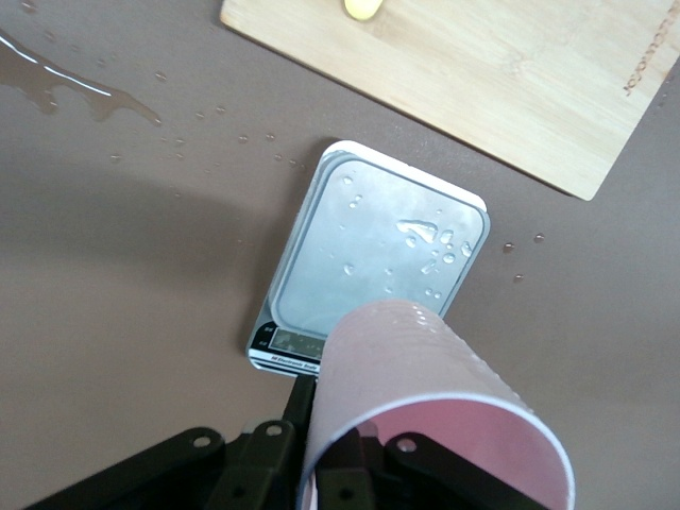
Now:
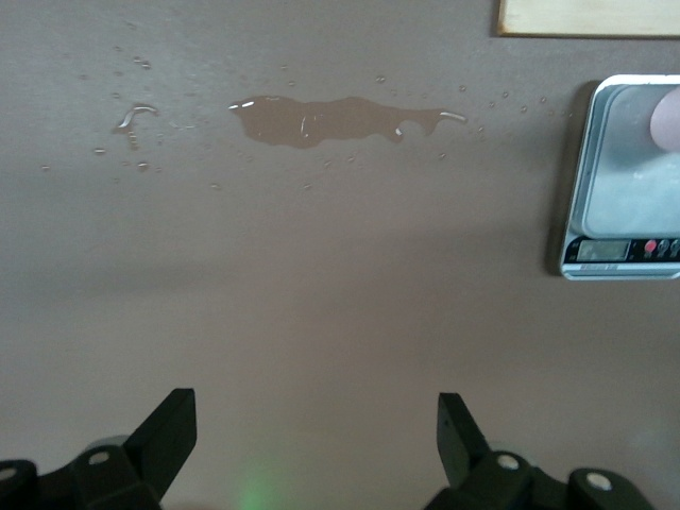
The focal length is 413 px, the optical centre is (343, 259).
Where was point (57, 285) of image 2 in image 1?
out of view
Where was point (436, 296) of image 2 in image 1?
[81, 341]
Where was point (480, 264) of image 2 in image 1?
[153, 316]
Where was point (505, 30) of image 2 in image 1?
[224, 20]
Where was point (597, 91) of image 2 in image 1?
[327, 152]
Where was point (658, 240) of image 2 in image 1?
hidden
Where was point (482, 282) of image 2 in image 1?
[152, 339]
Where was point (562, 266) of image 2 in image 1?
[249, 350]
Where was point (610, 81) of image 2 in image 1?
[345, 145]
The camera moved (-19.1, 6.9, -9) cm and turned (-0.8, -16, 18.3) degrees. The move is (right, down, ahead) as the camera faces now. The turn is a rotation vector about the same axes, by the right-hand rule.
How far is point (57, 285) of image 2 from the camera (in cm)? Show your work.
Same point in image 1: out of view, so can't triangulate
Estimated depth ≈ 44.9 cm
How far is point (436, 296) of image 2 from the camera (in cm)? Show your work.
Same point in image 1: (81, 341)
Lens distortion: small
Without the rotation = (81, 341) rotated by (0.8, 16, -18.3) degrees = (252, 378)
Parallax in x = 252 - 436 = -184 px
Pixels from centre = 252 - 343 = -91 px
Depth = (focal length * move right - pixels from centre * move ahead) / parallax = (413 * (-19.1) - (-91) * (-9)) / (-184) = (-7888.3 - 819) / (-184) = -8707.3 / (-184) = 47.3 cm
